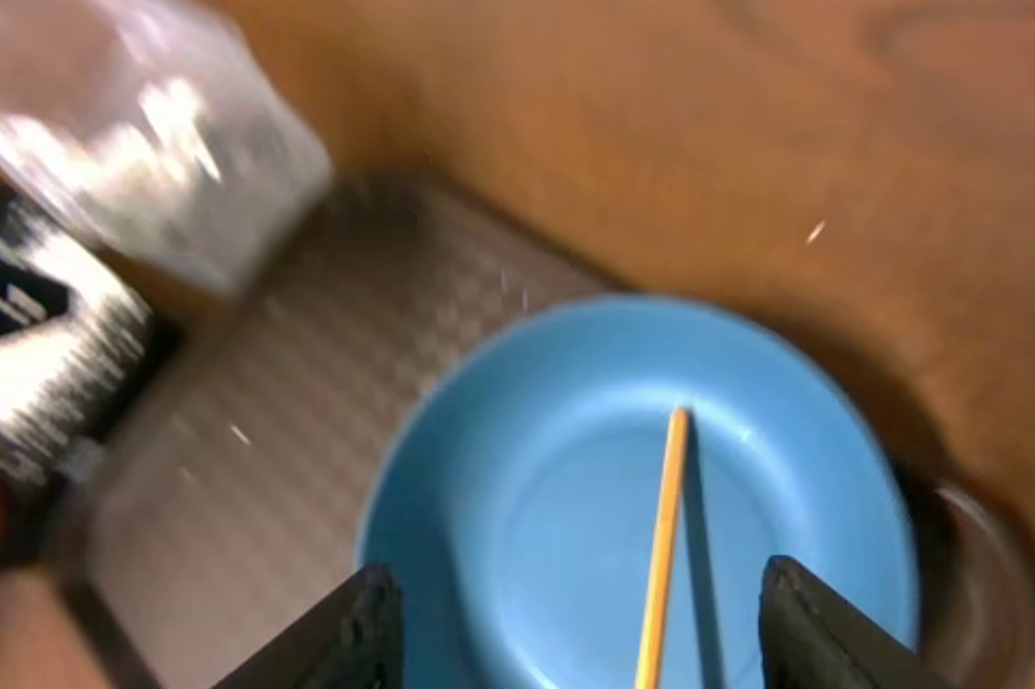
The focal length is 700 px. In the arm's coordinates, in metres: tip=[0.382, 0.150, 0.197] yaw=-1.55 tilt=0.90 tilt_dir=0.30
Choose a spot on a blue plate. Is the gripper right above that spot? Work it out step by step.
Blue plate: at (515, 497)
Spot straight below the gripper: (737, 655)
Error right in the image ≈ -0.092 m
Error up in the image ≈ 0.066 m
Image right, in the arm's axes = (cos(yaw), sin(yaw)) = (cos(-1.55), sin(-1.55)) = (0.021, -1.000)
Image up, in the arm's axes = (-sin(yaw), cos(yaw)) = (1.000, 0.021)
Move = error right · image right + error up · image up = -0.092 · (0.021, -1.000) + 0.066 · (1.000, 0.021) = (0.064, 0.093) m
Target = tip + move = (0.382, 0.150) + (0.064, 0.093) = (0.446, 0.243) m
Distance to move = √(0.064² + 0.093²) = 0.113 m
Lined up (within 0.02 m)? 0.113 ≥ 0.02, so no
